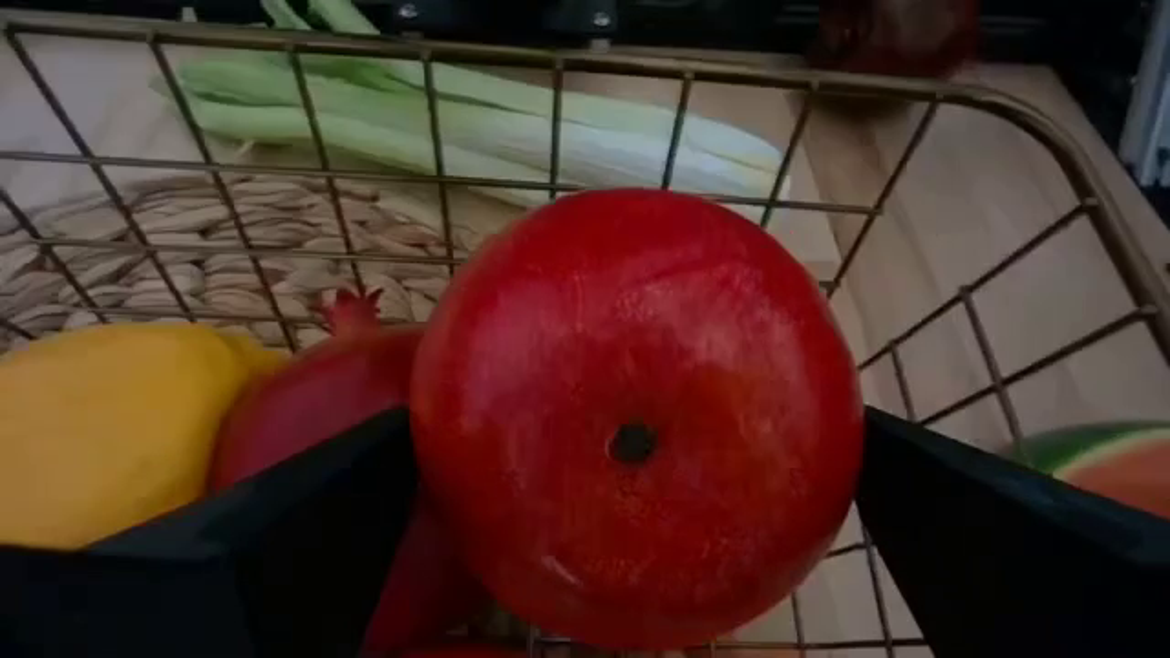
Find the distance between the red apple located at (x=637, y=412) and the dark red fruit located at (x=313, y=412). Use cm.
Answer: Looks like 8.5 centimeters.
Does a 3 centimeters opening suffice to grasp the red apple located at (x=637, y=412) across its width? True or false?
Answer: False.
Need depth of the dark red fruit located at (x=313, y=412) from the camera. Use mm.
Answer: It's 130 millimeters away.
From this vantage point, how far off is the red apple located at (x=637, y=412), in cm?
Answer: Around 7.9 centimeters.
